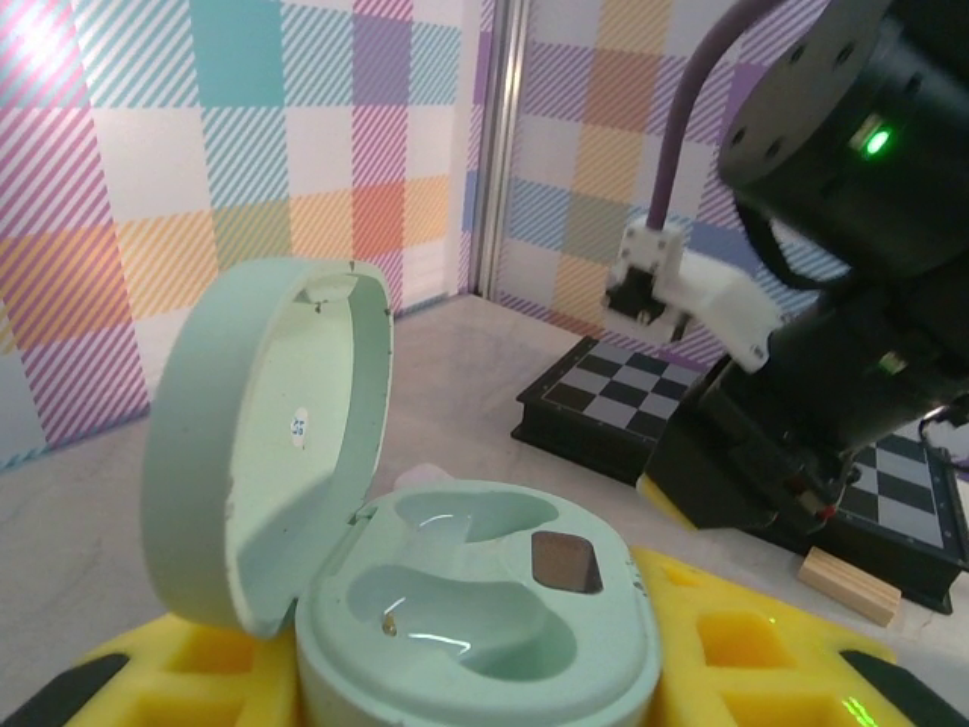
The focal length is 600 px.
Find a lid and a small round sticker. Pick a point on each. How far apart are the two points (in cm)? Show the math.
Lid: pixel (270, 405), depth ≈ 7.8 cm
Small round sticker: pixel (300, 420), depth ≈ 8.6 cm
Offset in the image plane ≈ 0.3 cm
Depth offset = 8.6 - 7.8 = 0.8 cm
Straight-line distance = sqrt(offset in the image plane^2 + depth offset^2) = sqrt(0.3^2 + 0.8^2) = 0.9 cm
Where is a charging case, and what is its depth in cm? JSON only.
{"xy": [456, 605], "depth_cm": 6.8}
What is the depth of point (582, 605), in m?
0.066
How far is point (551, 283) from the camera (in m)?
0.883
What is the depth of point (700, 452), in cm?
25.0
